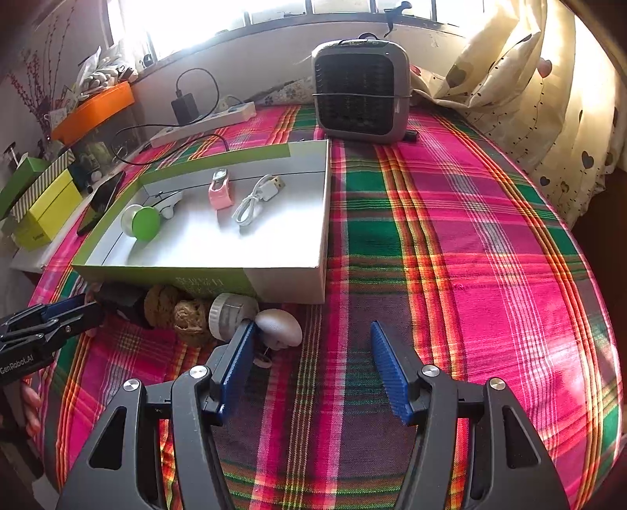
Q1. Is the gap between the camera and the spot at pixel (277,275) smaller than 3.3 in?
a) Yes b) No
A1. b

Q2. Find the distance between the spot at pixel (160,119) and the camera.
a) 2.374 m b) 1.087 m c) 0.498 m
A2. c

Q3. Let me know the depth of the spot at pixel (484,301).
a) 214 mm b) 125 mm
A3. b

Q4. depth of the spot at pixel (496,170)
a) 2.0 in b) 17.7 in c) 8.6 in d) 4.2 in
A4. c

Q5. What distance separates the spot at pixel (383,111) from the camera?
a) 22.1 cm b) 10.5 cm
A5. a

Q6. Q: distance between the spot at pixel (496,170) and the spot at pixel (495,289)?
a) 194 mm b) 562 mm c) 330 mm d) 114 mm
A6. a

